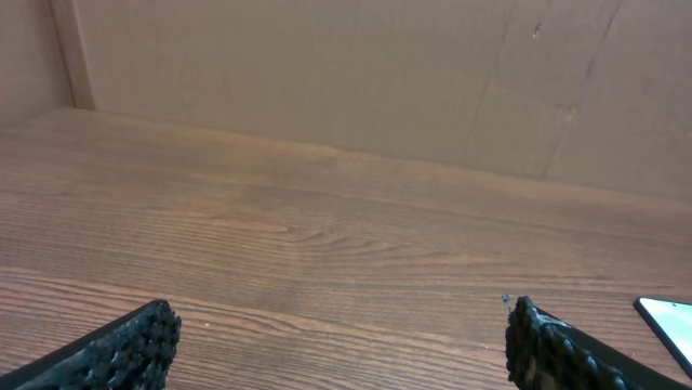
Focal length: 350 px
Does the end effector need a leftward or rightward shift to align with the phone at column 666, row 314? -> right
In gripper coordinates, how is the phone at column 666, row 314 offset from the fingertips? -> right: 319 mm, down: 186 mm and forward: 190 mm
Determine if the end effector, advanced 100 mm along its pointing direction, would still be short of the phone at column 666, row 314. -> yes
